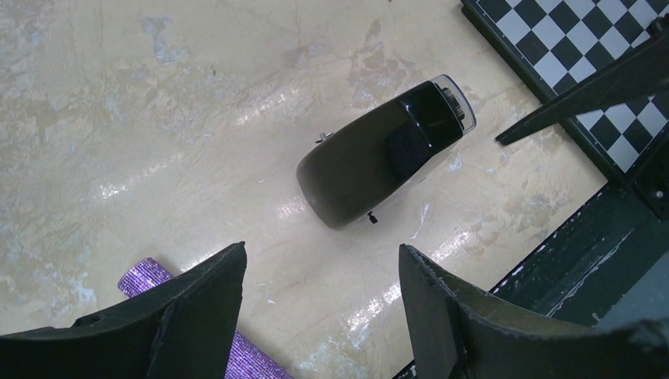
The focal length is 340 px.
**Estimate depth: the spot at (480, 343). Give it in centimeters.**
6.5 cm

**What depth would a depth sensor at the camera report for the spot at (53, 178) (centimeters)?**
32.4 cm

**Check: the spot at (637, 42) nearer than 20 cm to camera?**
no

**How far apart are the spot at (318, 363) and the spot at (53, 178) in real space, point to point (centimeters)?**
31.8 cm

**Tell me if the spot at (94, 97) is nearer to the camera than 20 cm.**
no

